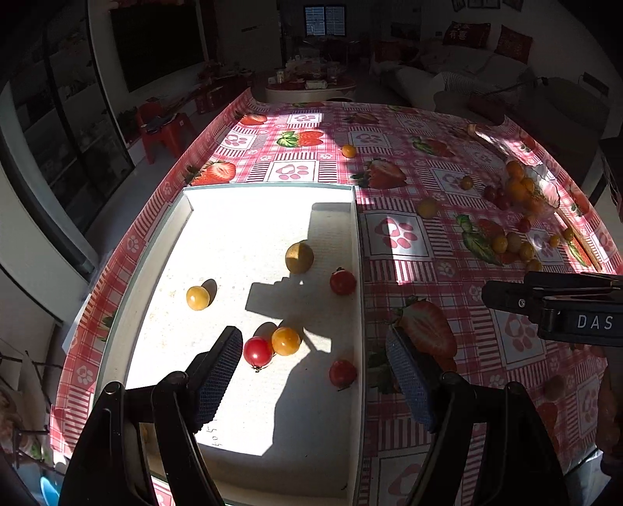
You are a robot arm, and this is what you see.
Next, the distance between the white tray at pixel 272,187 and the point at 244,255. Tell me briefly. Approximately 8.4 centimeters.
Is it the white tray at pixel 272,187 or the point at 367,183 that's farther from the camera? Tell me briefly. I think the point at 367,183.
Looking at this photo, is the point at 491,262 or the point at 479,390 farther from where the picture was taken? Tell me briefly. The point at 491,262 is farther.
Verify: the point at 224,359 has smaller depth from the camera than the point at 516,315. Yep
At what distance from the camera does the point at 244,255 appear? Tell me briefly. It's roughly 23.2 centimeters from the lens.
